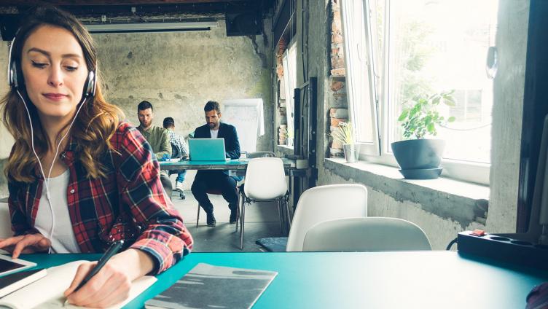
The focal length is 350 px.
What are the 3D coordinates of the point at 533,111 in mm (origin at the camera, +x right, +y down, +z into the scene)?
(674, -112, 916)

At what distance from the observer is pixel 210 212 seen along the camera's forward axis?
440cm

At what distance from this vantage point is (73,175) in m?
1.09

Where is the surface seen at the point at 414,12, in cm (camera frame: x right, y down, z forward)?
(90, -91, 227)

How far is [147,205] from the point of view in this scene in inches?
40.7

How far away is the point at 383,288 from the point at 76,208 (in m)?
0.93

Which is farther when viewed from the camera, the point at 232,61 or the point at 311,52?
the point at 232,61

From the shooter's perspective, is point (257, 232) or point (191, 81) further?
point (191, 81)

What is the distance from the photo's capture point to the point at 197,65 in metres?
7.43

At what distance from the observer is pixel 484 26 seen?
5.46 feet

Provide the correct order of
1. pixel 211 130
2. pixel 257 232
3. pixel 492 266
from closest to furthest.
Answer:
pixel 492 266
pixel 257 232
pixel 211 130

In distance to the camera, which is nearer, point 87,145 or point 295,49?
point 87,145

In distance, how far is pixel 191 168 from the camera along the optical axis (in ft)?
11.9

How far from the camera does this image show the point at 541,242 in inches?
31.3

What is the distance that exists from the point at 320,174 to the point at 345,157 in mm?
526

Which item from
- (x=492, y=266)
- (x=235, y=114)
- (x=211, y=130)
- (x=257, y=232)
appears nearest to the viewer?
(x=492, y=266)

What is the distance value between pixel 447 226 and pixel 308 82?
267 cm

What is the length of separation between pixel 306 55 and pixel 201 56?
3804mm

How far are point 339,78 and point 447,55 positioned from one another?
159 cm

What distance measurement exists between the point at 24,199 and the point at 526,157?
1504 millimetres

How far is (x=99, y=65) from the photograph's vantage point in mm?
1198

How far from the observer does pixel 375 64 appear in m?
2.82

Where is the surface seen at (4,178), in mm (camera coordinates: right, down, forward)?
(-5343, 469, 6988)
